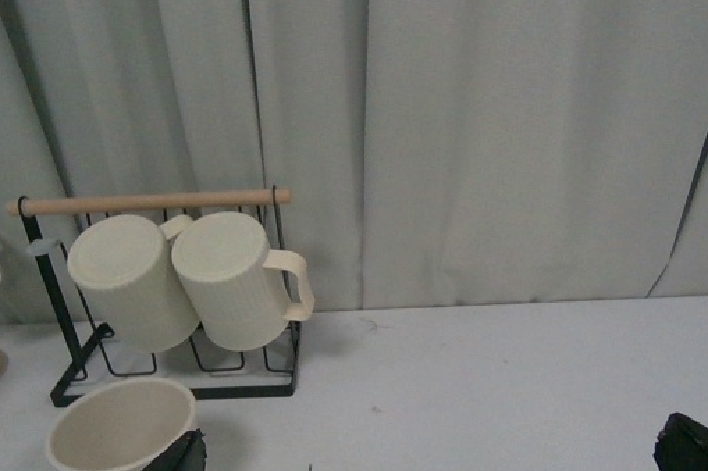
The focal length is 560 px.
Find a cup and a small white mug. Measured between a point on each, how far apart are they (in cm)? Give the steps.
Cup: pixel (228, 267), depth ≈ 41.4 cm
Small white mug: pixel (120, 267), depth ≈ 41.2 cm
Gap across the image ≈ 8.1 cm
Depth gap = 41.4 − 41.2 = 0.2 cm
Distance = √(gap across the image² + depth gap²) = √(8.1² + 0.2²) = 8.1 cm
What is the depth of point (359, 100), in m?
0.50
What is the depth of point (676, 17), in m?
0.47
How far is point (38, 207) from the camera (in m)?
0.47
